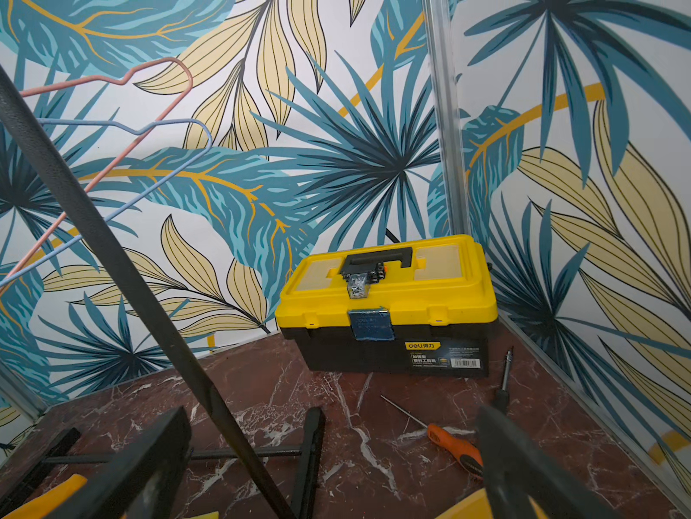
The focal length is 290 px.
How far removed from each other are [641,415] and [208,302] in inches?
31.30

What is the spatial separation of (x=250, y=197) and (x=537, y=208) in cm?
53.7

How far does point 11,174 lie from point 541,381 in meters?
1.034

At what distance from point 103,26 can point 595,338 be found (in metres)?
0.917

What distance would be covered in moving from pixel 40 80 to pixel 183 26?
11.09 inches

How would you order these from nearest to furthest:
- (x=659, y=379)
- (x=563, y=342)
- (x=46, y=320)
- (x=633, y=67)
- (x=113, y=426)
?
(x=633, y=67), (x=659, y=379), (x=563, y=342), (x=113, y=426), (x=46, y=320)

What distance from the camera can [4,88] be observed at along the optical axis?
6.29 inches

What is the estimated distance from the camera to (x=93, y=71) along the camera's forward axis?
0.507 metres

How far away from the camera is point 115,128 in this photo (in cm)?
54.6

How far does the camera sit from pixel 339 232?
0.698m

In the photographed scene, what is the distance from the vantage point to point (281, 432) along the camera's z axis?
50.6cm

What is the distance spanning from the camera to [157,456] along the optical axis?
0.077m

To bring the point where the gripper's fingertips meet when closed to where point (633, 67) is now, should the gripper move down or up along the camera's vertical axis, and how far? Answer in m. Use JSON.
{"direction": "up", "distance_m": 0.210}

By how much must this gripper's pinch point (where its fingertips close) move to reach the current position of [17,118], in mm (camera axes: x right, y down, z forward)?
(-194, -129, 68)

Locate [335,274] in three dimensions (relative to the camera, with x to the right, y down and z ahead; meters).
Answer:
(-0.020, 0.026, 0.534)

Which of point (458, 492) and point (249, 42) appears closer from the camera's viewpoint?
point (458, 492)

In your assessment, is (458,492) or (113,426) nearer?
(458,492)

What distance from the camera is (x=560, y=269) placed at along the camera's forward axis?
0.447 meters

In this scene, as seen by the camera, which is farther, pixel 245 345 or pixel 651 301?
pixel 245 345

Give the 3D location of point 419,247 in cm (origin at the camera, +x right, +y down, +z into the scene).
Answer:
(13.1, -2.0, 53.5)

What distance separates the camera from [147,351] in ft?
2.439

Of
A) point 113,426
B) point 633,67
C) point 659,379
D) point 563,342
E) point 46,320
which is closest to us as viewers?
point 633,67

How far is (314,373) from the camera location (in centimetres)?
59.5

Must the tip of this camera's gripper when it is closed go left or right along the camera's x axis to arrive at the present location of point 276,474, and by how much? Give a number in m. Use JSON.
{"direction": "left", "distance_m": 0.103}

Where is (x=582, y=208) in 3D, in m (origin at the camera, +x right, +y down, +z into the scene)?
(0.289, -0.059, 0.375)

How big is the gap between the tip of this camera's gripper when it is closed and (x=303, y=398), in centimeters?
50.2

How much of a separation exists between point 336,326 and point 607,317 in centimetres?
36.4
